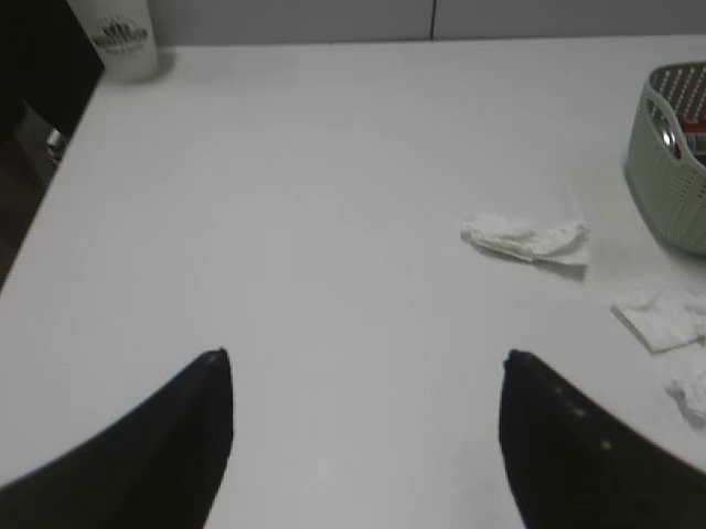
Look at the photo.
The basket seen at [665, 173] is located 40.0 centimeters from the end effector's fingertips.
